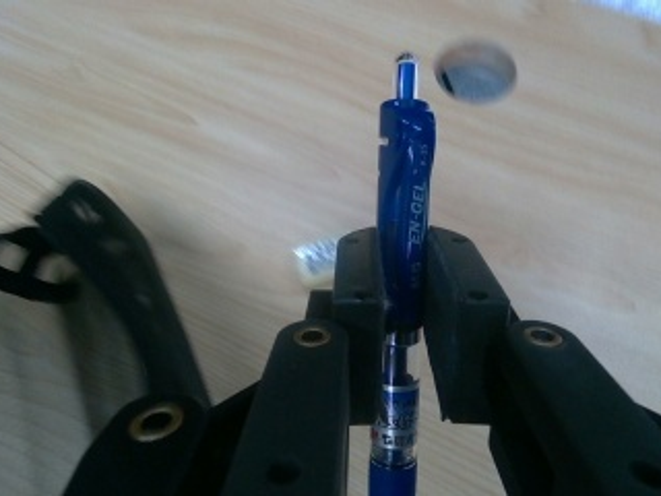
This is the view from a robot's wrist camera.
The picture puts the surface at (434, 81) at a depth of 27.2 cm.
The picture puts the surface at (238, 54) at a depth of 29.8 cm.
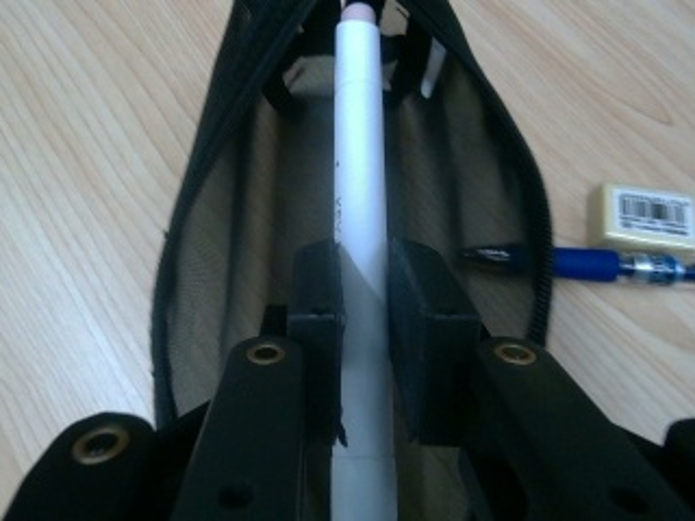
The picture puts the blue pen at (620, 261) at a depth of 17.3 cm.
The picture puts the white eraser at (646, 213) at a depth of 17.4 cm.
